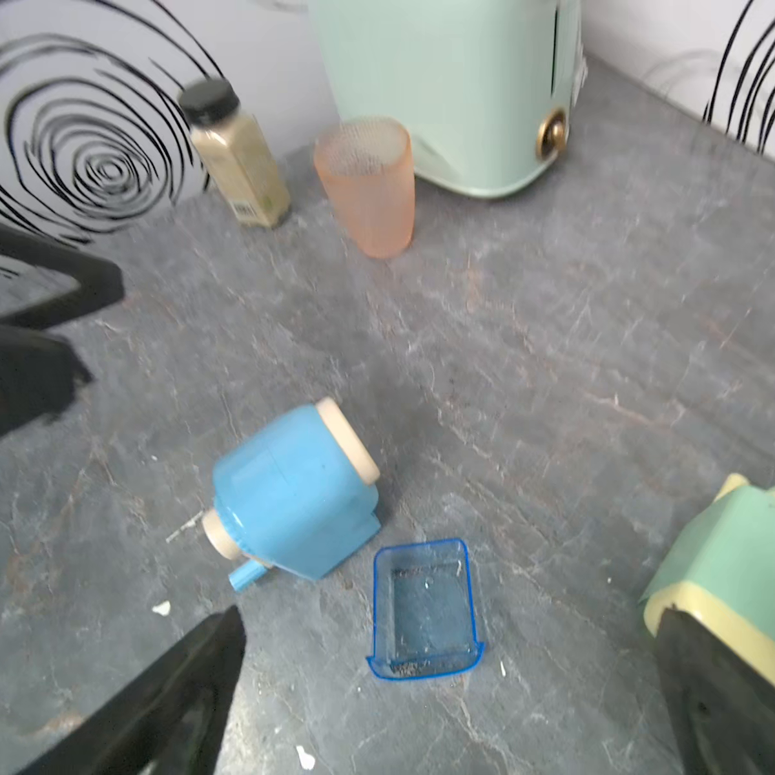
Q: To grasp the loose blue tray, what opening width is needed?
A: 5.6 cm.
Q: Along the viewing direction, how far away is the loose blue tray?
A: 24.0 cm.
